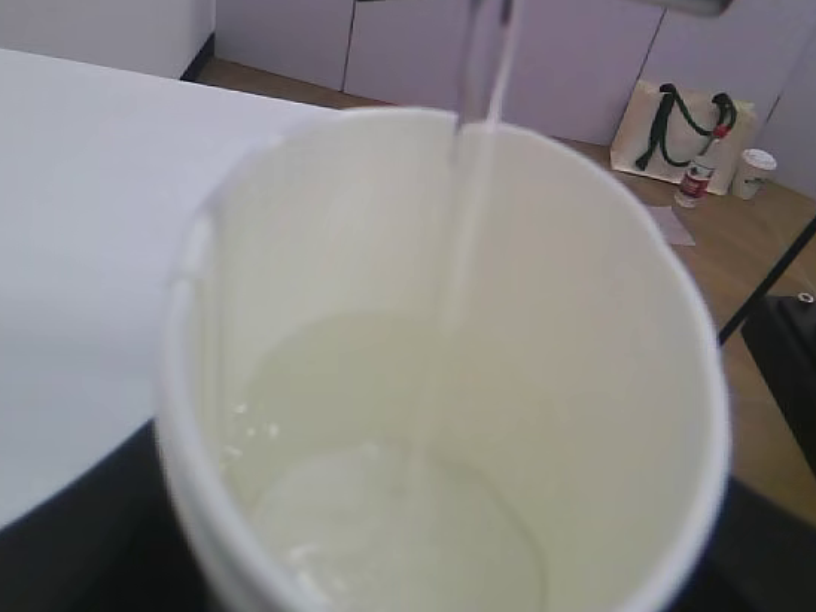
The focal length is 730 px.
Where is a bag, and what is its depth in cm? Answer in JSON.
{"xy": [658, 139], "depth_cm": 203.2}
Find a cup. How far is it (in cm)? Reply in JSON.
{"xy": [758, 166], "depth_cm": 201.3}
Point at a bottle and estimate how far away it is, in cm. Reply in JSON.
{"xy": [699, 173], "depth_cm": 201.4}
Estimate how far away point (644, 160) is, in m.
2.067
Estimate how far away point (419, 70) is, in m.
2.026
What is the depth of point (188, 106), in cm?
45.5
